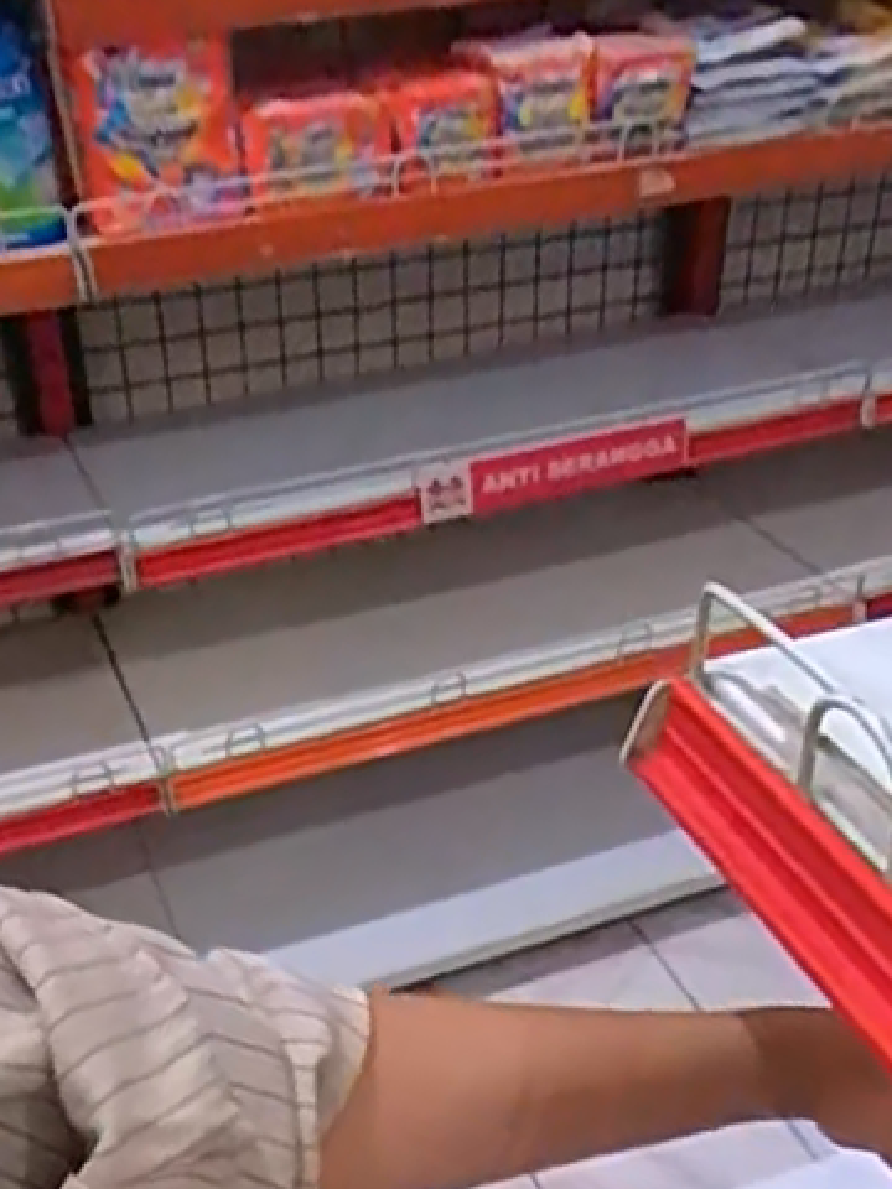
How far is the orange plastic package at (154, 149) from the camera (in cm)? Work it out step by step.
Edges: (145, 43), (165, 230)
Physical size ≈ 16.5 cm
Size in the image = √((165 - 145)² + (230 - 43)²) = 188 px
Focal length ≈ 1380 px
Distance = focal length · physical size / size in the image = 1380 · 16.5 / 188 = 121.1 cm
